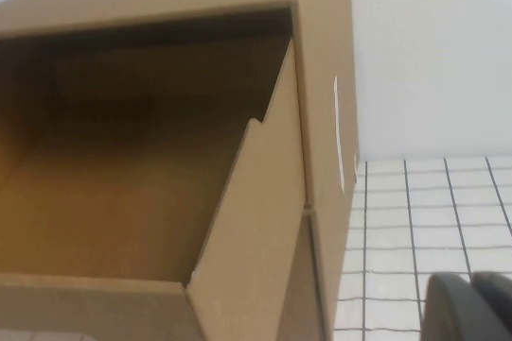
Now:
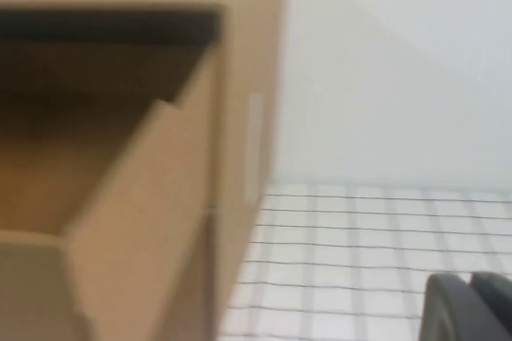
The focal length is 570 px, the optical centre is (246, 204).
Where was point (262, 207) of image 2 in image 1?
[356, 190]
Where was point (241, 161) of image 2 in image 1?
[333, 153]
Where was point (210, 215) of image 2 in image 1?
[308, 216]
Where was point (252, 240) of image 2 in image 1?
[351, 226]
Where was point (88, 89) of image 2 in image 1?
[175, 94]
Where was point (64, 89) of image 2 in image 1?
[152, 97]
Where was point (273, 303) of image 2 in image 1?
[377, 292]
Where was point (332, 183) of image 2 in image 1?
[426, 158]
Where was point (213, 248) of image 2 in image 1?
[314, 247]
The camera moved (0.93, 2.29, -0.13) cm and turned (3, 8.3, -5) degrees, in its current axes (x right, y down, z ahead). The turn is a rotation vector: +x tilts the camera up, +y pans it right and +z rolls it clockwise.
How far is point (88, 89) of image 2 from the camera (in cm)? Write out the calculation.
In image 1: (175, 94)
Lens distortion: small
With the camera's turn undone = (175, 94) rotated by (-3, -8.3, 5) degrees = (99, 113)
Shift in y = 113 - 89 = 24 px
Pixels from centre = 113 - 204 = -91 px
Depth = (focal length * move down - pixels from centre * move ahead) / shift = (570 * 2.29 - (-91) * (-0.13)) / 24 = (1305.3 - 11.83) / 24 = 1293.47 / 24 = 53.9 cm
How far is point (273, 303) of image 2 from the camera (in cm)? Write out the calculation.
In image 1: (377, 292)
Lens distortion: small
With the camera's turn undone = (377, 292) rotated by (-3, -8.3, 5) degrees = (284, 328)
Shift in y = 328 - 303 = 25 px
Pixels from centre = 328 - 204 = 124 px
Depth = (focal length * move down - pixels from centre * move ahead) / shift = (570 * 2.29 - 124 * (-0.13)) / 25 = (1305.3 - (-16.12)) / 25 = 1321.42 / 25 = 52.9 cm
